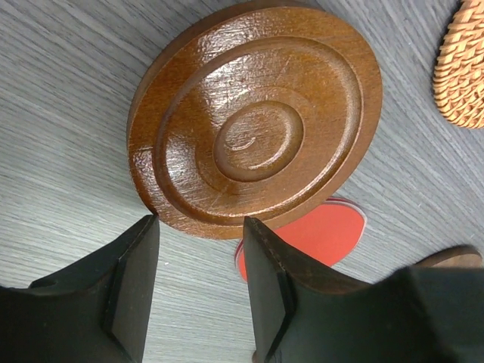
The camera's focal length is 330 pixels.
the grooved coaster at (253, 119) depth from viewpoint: 127 mm
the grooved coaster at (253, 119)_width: 101 mm
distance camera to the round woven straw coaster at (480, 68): 145 mm
